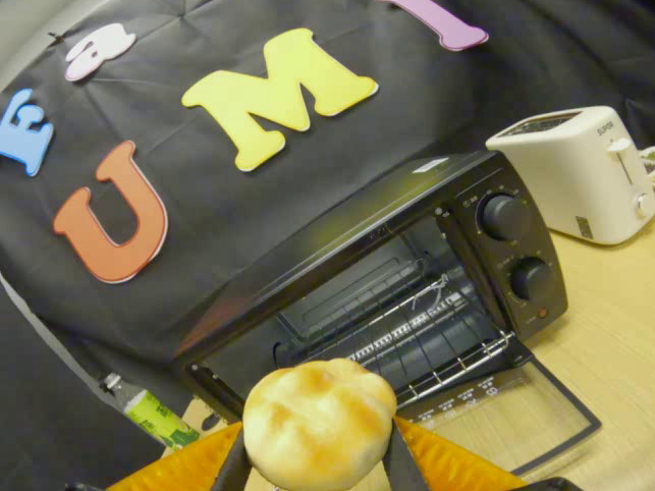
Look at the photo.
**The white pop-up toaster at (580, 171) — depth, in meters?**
roughly 0.263m

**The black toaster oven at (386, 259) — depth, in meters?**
roughly 0.457m

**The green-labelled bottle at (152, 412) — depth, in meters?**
roughly 0.397m

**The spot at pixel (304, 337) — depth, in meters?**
roughly 0.447m

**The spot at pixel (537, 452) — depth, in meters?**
roughly 0.156m

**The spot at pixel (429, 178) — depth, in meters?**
roughly 0.247m

